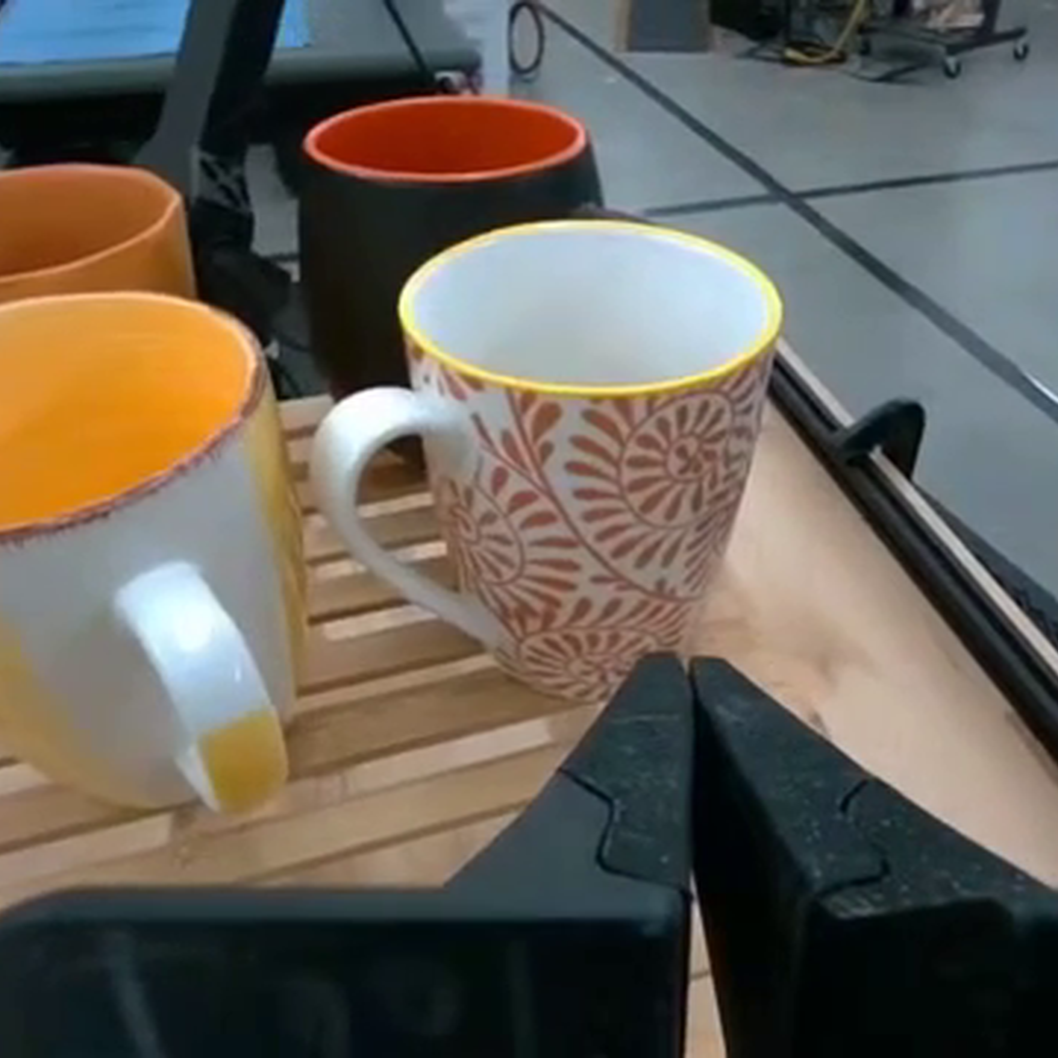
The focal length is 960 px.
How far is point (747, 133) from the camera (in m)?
3.841
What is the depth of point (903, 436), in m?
0.635
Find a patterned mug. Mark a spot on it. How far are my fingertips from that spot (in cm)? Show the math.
Where the fingertips would meet: at (689, 695), depth ≈ 10.9 cm
Patterned mug: at (601, 442), depth ≈ 19.3 cm
Ahead = object depth − fingertip depth = 19.3 − 10.9 = 8.4 cm
Right of the fingertips ≈ -1.0 cm
Down from the fingertips ≈ -3.7 cm
Total distance = √(ahead² + right² + down²) = √(8.4² + (-1.0)² + (-3.7)²) = 9.2 cm
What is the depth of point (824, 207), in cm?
324.8
